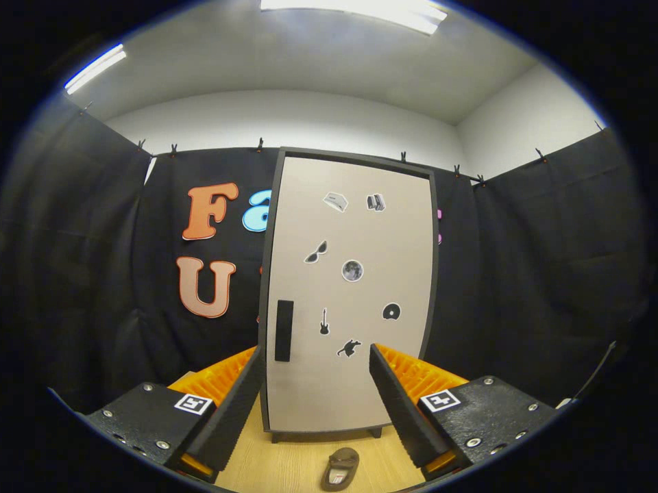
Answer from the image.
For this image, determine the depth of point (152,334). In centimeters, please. 72.1 cm.
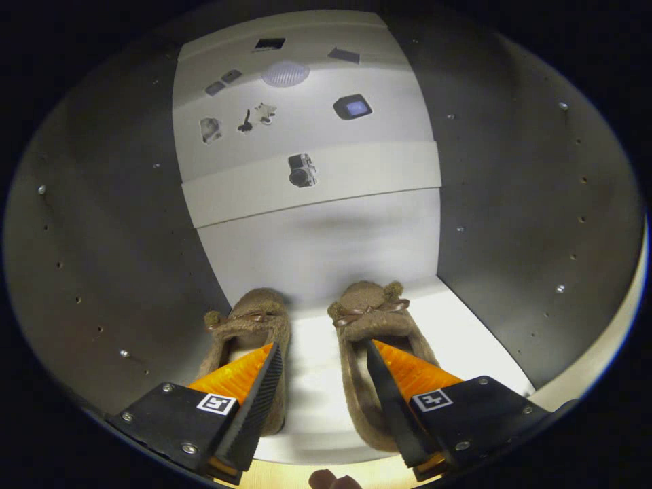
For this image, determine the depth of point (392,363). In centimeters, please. 10.3 cm.
